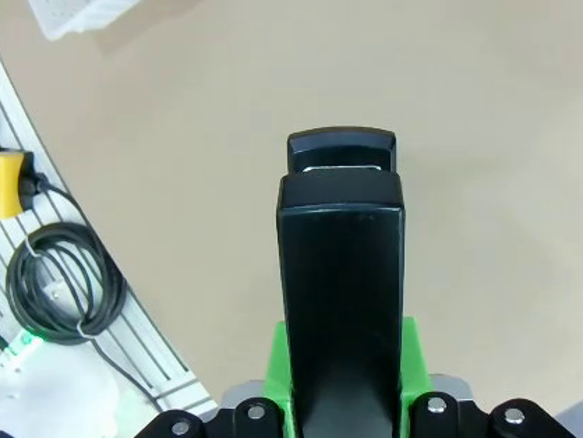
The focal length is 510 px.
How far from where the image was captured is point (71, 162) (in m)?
0.41

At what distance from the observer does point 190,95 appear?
381 mm

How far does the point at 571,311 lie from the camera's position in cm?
39.2

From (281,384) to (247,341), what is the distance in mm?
320

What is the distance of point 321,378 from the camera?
0.375ft

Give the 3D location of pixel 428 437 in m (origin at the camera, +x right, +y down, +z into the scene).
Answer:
(0.027, 0.044, 0.093)

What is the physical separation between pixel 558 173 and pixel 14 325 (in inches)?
25.53

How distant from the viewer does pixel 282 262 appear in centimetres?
10.4

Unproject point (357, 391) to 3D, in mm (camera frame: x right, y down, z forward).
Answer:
(15, 41, 115)

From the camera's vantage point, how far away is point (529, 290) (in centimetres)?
39.2

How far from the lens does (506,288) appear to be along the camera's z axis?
0.39 meters

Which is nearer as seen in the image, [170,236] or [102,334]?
[170,236]

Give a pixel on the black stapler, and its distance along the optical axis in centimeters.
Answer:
(339, 285), 10.4 centimeters

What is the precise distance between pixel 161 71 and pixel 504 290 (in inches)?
13.00

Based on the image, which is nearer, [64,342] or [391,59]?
[391,59]

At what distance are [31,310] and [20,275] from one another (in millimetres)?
45

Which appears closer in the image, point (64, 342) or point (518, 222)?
point (518, 222)

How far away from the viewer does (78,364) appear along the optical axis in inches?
22.31
